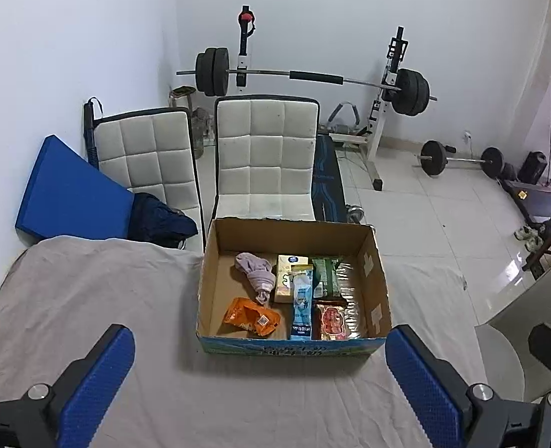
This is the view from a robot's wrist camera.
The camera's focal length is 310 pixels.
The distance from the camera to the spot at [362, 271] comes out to 64.9 cm.
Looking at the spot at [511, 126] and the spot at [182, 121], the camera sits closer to the spot at [182, 121].
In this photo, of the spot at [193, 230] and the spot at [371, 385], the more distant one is the spot at [193, 230].
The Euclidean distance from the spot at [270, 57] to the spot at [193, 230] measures 137.3 cm.
